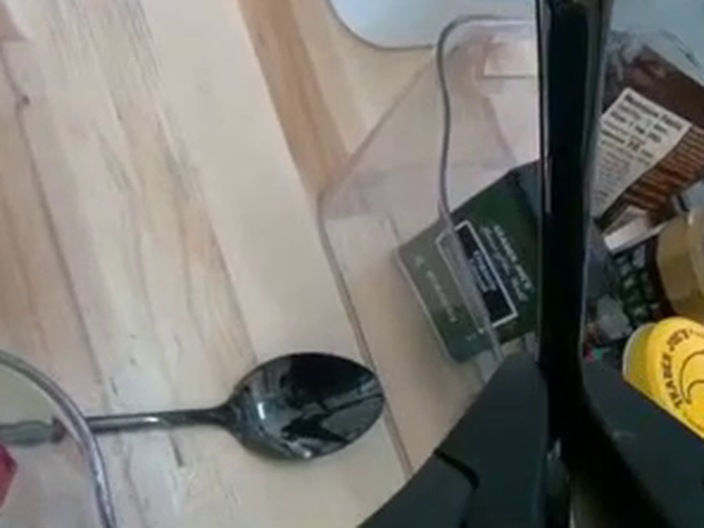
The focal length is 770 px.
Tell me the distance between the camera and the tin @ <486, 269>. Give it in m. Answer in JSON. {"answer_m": 0.306}
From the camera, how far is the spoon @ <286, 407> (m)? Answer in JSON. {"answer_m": 0.281}
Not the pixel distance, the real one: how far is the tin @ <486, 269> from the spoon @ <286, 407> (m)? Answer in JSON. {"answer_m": 0.093}
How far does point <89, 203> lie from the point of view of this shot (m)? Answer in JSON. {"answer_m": 0.293}
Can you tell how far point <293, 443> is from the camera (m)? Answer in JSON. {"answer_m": 0.279}
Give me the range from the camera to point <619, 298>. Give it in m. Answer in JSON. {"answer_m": 0.305}
